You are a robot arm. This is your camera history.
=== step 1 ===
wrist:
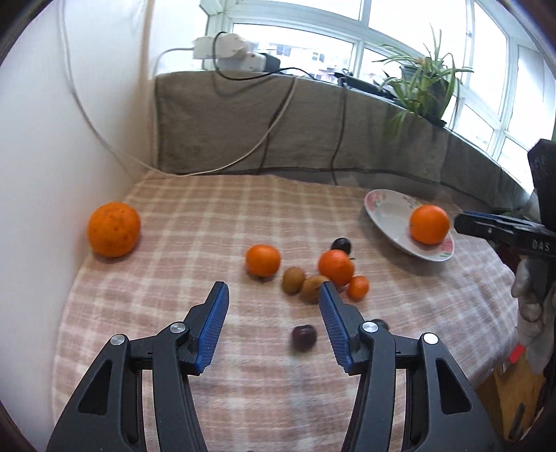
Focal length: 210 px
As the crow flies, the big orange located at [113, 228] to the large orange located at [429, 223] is 420 millimetres.
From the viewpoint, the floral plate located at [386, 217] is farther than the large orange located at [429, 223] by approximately 73 millimetres.
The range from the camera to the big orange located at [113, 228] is 190 millimetres.
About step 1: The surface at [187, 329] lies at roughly 73 millimetres from the camera.
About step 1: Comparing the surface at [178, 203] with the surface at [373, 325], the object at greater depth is the surface at [178, 203].
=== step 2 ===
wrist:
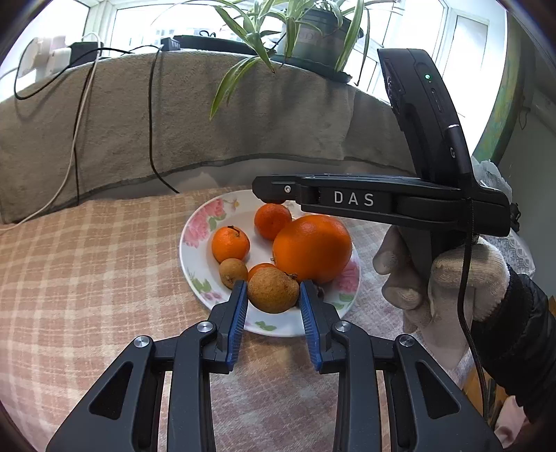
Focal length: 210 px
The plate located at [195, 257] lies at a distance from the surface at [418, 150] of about 184 millimetres.
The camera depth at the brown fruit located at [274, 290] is 109 millimetres.
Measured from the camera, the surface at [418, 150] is 90 millimetres away.
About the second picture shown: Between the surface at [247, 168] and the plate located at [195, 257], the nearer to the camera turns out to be the plate located at [195, 257].
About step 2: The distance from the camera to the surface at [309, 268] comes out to 175 millimetres.
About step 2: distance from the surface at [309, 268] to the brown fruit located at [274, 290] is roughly 73 millimetres
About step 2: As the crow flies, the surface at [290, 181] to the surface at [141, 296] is 162 millimetres.
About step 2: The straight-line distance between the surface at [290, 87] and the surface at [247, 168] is 149 millimetres.
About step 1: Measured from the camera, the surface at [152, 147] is 349 millimetres away.
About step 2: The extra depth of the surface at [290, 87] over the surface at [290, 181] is 110 millimetres.
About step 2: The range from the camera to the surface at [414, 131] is 86 millimetres.
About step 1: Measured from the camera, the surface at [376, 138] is 373 millimetres away.
